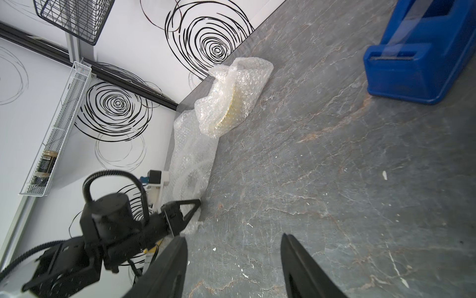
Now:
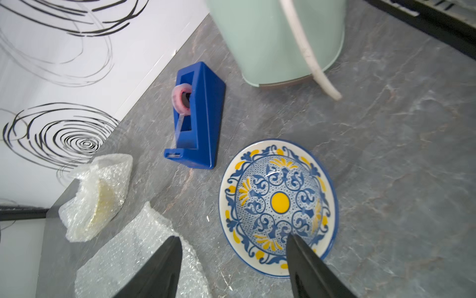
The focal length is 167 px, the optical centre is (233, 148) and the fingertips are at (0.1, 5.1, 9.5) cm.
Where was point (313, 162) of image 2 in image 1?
out of view
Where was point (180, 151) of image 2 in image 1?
[418, 50]
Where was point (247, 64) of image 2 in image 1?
out of view
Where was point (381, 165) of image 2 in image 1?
out of view
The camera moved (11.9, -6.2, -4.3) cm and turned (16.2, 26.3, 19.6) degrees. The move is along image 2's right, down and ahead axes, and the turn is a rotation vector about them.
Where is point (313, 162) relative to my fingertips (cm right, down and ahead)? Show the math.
In image 1: out of view, so can't triangulate
Depth by eye ≈ 15.4 cm
Right of the camera = (x - centre x) · depth / focal length = (313 - 233) · 15.4 / 167 = 7.4 cm
Down from the camera = (y - centre y) · depth / focal length = (162 - 148) · 15.4 / 167 = 1.3 cm
From the fingertips = (right, down, depth) - fingertips = (7.4, 1.3, 15.4) - (0.1, 5.1, 9.5) = (7.3, -3.8, 5.9) cm
Between the fingers? no
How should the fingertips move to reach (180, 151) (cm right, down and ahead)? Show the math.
In image 1: (418, 50)
Lens distortion: small
With the camera's turn undone = (418, 50) rotated by (-16.2, -26.3, -19.6) degrees = (269, 95)
Shift in x = 269 - 180 = 89 px
Pixels from centre = 269 - 233 = 36 px
Depth = (focal length · move right - pixels from centre · move ahead) / shift = (167 · 11.9 - 36 · (-4.3)) / 89 = (1987.3 - (-154.8)) / 89 = 2142.1 / 89 = 24.1 cm
Right of the camera = (x - centre x) · depth / focal length = (180 - 233) · 24.1 / 167 = -7.6 cm
Down from the camera = (y - centre y) · depth / focal length = (151 - 148) · 24.1 / 167 = 0.4 cm
From the fingertips = (right, down, depth) - fingertips = (-7.6, 0.4, 24.1) - (0.1, 5.1, 9.5) = (-7.7, -4.7, 14.6) cm
Between the fingers? no
